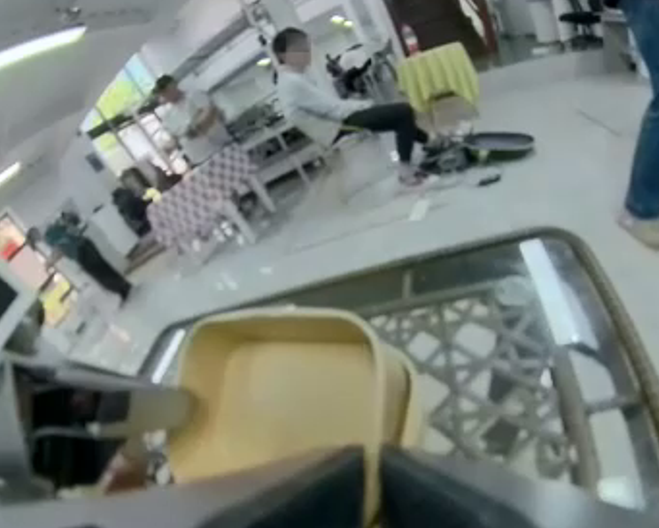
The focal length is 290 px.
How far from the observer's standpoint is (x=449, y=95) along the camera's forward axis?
7.458 ft

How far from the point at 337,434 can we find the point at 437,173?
1910 millimetres

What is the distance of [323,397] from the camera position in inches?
6.87

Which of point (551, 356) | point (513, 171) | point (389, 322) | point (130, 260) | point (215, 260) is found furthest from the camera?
point (130, 260)

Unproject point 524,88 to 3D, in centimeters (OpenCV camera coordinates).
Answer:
(203.2, -200.4, 253.1)

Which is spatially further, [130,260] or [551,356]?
[130,260]

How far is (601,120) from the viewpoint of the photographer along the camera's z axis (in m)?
1.41

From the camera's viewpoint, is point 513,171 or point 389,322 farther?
point 513,171

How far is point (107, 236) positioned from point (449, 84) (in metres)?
6.07

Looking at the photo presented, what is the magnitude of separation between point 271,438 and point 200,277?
2.76 meters

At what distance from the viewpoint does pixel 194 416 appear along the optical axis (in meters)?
0.19

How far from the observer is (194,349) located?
201 mm

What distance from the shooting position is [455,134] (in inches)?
68.15

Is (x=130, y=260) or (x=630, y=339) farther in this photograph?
(x=130, y=260)

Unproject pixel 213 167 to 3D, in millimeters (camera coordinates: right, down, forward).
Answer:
(-925, -775, 2255)

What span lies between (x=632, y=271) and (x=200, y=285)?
2863 mm

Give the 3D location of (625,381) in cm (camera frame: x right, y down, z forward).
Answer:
(18.3, 6.9, 11.5)

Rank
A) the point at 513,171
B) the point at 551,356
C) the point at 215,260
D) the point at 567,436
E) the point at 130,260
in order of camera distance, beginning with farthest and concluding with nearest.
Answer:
the point at 130,260
the point at 215,260
the point at 513,171
the point at 551,356
the point at 567,436

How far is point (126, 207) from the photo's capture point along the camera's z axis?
5490mm

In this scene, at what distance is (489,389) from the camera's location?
0.550 ft

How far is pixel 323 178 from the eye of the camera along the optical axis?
2894 millimetres

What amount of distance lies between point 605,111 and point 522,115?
668mm

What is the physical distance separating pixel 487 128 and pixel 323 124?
54.09 inches
